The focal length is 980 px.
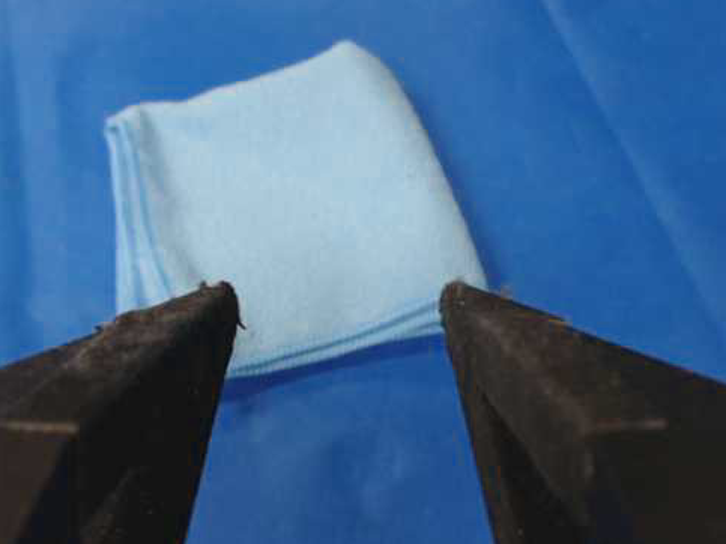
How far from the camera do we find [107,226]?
43.5 cm

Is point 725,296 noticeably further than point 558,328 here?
Yes

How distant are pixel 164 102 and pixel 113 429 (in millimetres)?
382

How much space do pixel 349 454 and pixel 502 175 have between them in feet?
0.49

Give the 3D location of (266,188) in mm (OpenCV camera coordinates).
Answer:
(-42, -36, 425)

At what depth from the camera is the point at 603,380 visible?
4.05 inches

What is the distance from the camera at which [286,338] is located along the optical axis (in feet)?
1.28

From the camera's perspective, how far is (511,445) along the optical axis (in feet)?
0.42

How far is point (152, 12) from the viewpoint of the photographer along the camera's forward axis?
1.688ft

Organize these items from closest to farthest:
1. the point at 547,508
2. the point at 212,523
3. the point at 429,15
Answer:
the point at 547,508 → the point at 212,523 → the point at 429,15

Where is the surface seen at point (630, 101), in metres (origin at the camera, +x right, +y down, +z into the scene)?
(0.127, -0.081, 0.464)

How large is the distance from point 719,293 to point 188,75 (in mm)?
269

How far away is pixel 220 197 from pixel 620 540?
0.36 meters

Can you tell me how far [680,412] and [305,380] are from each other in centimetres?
29.9

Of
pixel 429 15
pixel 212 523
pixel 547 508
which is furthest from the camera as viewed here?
pixel 429 15

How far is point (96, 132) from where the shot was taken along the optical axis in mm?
469

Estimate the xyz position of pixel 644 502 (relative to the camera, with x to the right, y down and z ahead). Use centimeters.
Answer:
(2.3, 1.9, 7.9)

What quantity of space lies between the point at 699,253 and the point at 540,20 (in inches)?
6.24

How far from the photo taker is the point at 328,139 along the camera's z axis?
0.43 meters

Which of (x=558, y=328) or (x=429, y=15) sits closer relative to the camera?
(x=558, y=328)

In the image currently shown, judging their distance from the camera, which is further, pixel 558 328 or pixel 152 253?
pixel 152 253

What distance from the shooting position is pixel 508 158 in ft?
1.47

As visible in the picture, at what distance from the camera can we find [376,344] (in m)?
0.39
